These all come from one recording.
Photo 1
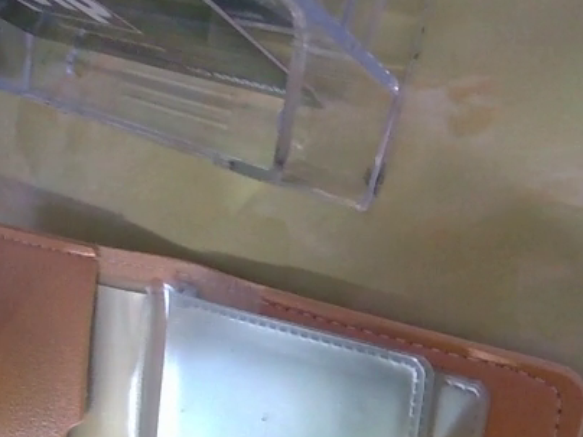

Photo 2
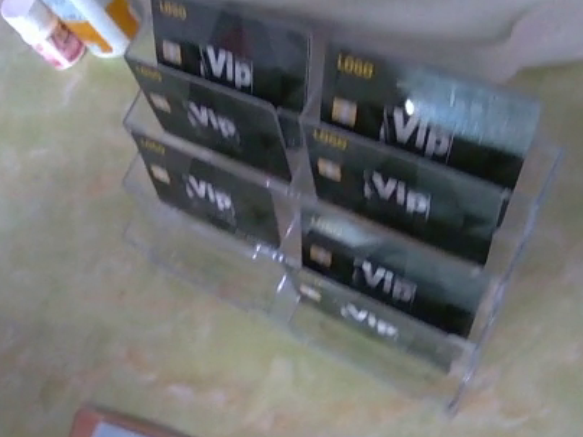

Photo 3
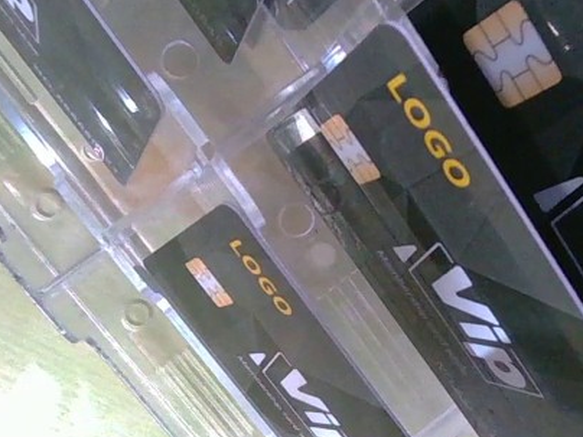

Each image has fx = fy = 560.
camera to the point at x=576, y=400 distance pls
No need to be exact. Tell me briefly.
Roughly 3 inches from the viewpoint.
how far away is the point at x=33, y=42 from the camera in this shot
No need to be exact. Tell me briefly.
It's 4 inches away.
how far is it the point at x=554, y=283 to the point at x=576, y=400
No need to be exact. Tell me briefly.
Around 1 inch.
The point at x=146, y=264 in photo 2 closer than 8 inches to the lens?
No
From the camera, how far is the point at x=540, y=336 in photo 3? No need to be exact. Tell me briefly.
Roughly 3 inches from the viewpoint.
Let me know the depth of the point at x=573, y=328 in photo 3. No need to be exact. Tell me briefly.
Around 3 inches.
